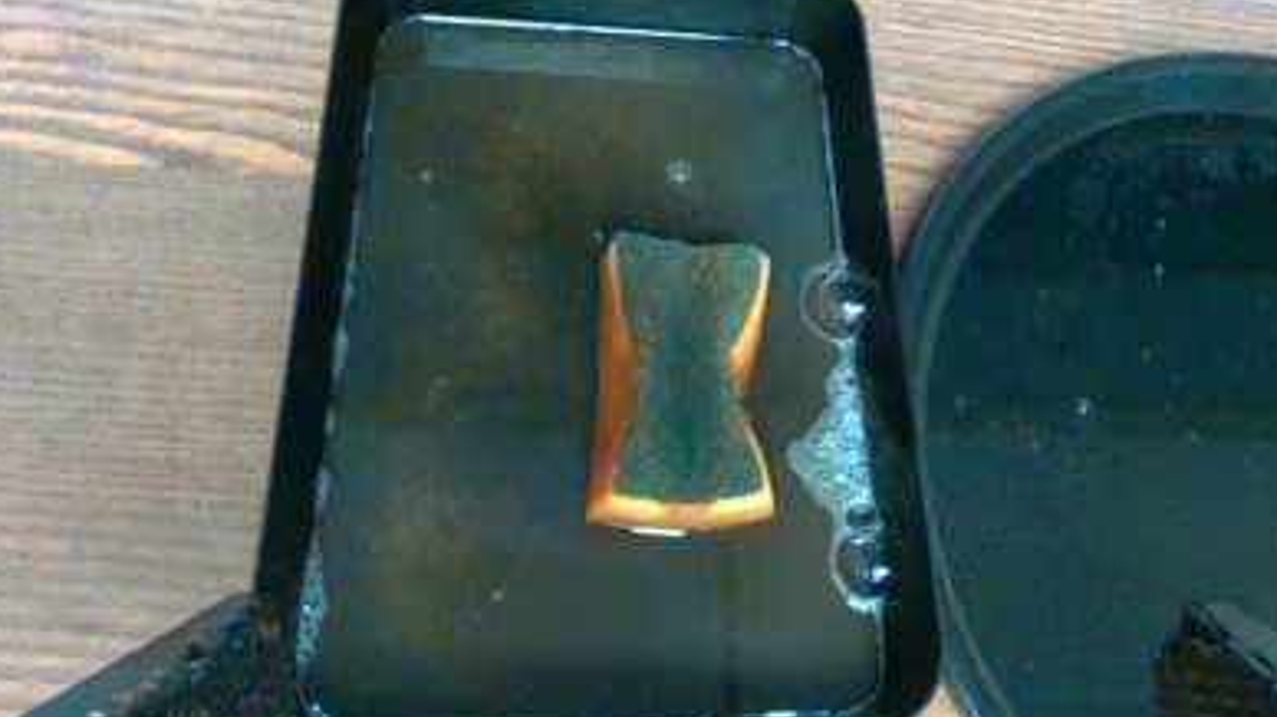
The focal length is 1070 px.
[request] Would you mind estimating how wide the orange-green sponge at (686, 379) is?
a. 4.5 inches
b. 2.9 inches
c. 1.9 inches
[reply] c. 1.9 inches
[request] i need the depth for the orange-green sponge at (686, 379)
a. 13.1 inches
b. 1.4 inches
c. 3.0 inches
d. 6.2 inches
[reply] a. 13.1 inches
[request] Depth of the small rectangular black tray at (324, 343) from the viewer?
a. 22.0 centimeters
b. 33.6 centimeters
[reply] b. 33.6 centimeters
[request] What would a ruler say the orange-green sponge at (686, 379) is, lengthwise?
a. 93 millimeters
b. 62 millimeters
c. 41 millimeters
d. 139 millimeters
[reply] a. 93 millimeters
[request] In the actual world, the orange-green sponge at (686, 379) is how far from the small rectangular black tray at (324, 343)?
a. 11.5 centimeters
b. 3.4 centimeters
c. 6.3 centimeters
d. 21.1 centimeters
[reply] a. 11.5 centimeters
